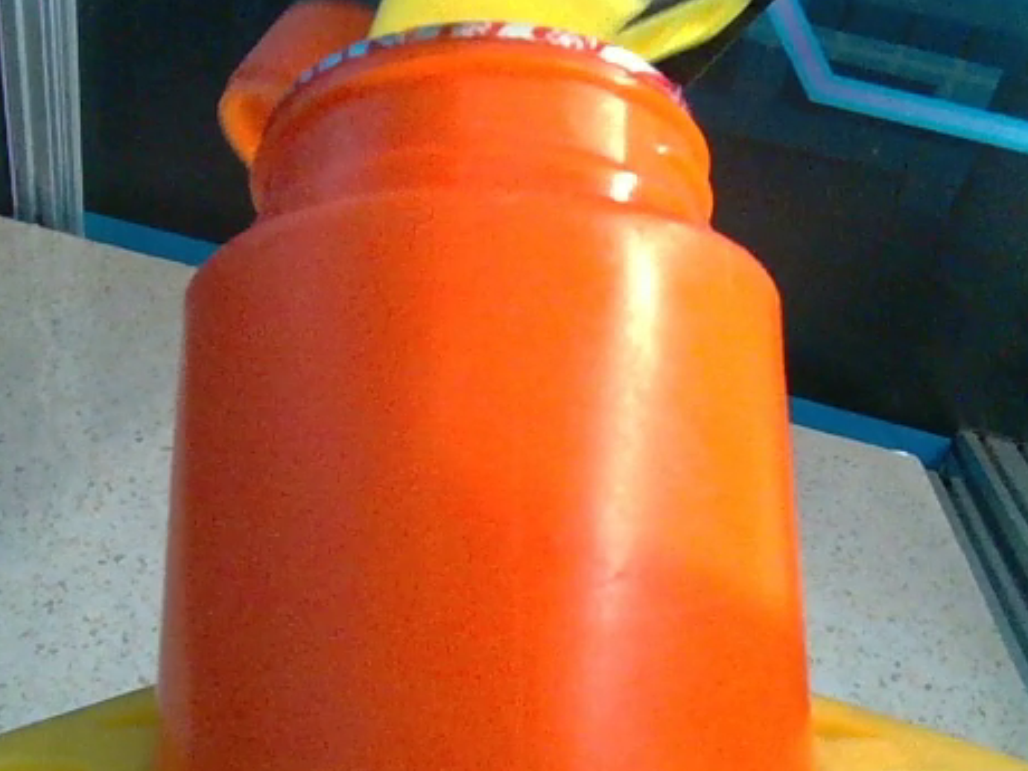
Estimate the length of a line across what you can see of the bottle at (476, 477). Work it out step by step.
Physical size ≈ 4.4 cm
Edges: (175, 477), (789, 477)
Apparent size = 789 − 175 = 614 px
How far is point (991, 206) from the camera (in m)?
0.568
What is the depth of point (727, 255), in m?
0.062
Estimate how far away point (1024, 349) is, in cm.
60.7
